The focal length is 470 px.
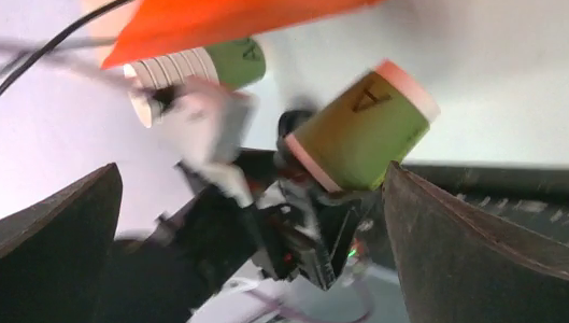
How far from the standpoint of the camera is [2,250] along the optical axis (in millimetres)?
82

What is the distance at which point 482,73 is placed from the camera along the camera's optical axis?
1.267ft

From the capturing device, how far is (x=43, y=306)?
0.09 meters

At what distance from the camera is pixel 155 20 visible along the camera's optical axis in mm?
233

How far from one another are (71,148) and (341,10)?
590 mm

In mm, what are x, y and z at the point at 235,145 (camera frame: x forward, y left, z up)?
(278, 30, 10)

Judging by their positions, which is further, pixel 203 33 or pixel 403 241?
pixel 203 33

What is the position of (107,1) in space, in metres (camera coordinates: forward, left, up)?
(0.314, 0.126, 0.113)

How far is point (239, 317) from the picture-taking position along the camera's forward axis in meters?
0.97

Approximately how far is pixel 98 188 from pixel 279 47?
1.716ft

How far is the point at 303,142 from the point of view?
35.7cm

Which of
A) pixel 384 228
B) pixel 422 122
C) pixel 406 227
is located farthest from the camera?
pixel 384 228

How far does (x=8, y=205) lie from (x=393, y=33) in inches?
26.26

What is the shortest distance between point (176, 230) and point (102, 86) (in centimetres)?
60.3

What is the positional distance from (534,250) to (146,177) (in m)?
0.82

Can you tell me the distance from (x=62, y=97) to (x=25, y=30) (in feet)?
0.42

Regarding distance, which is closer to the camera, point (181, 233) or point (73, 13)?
point (181, 233)

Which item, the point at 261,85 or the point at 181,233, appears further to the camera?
the point at 261,85

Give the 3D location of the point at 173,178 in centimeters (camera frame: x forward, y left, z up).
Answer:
(88.0, 21.3, -3.1)

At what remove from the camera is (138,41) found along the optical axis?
255mm

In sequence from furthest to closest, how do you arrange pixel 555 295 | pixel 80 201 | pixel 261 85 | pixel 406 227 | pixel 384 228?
pixel 261 85 → pixel 384 228 → pixel 406 227 → pixel 80 201 → pixel 555 295

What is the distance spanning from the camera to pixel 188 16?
0.809 ft

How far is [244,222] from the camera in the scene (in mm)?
304
